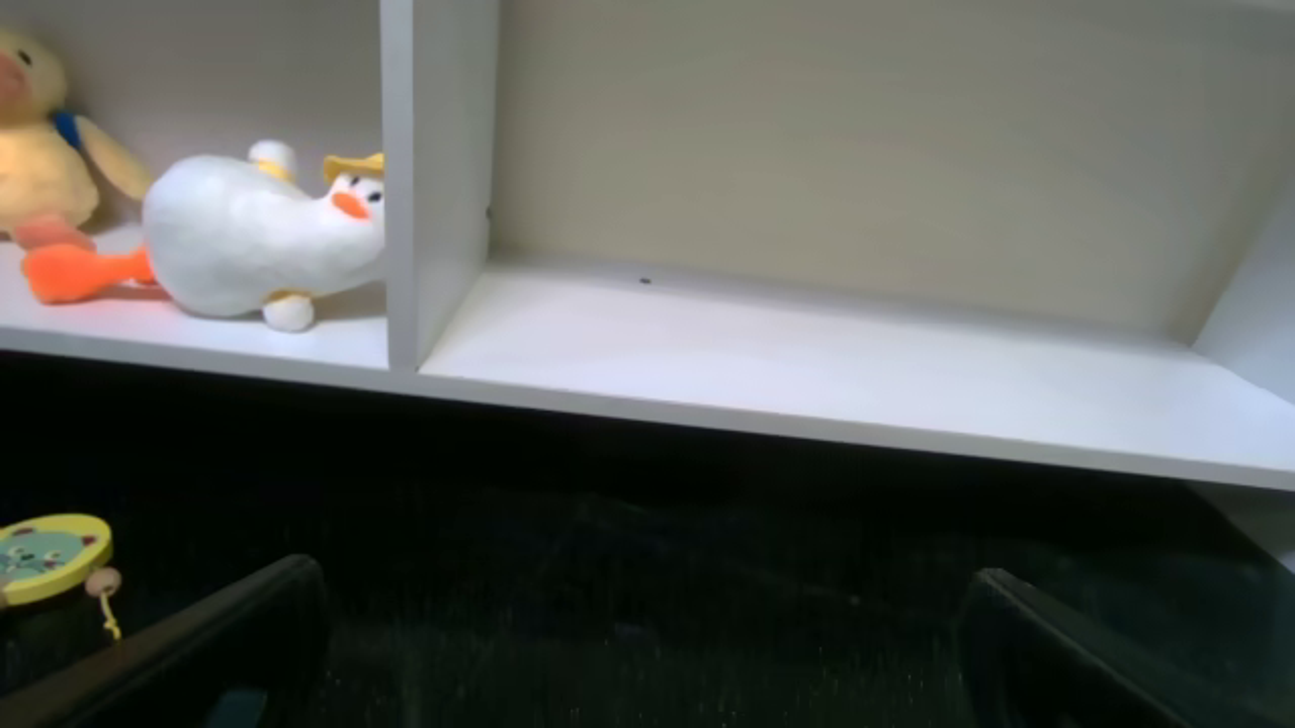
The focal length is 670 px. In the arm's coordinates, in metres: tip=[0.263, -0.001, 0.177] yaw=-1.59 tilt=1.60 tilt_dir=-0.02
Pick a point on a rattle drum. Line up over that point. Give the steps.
Rattle drum: pixel (49, 557)
Where the gripper would land: below the image
Gap right in the image ≈ -0.241 m
Gap up in the image ≈ 0.134 m
Image right, in the arm's axes = (cos(yaw), sin(yaw)) = (cos(-1.59), sin(-1.59)) = (-0.019, -1.000)
Image up, in the arm's axes = (-sin(yaw), cos(yaw)) = (1.000, -0.019)
Move = gap right * image right + gap up * image up = -0.241 * (-0.019, -1.000) + 0.134 * (1.000, -0.019) = (0.139, 0.238) m
Goal = tip + move = (0.263, -0.001) + (0.139, 0.238) = (0.402, 0.237) m
Length of the move = sqrt(0.139^2 + 0.238^2) = 0.276 m
Lined up before moving (within 0.02 m)? 0.276 >= 0.02, so no
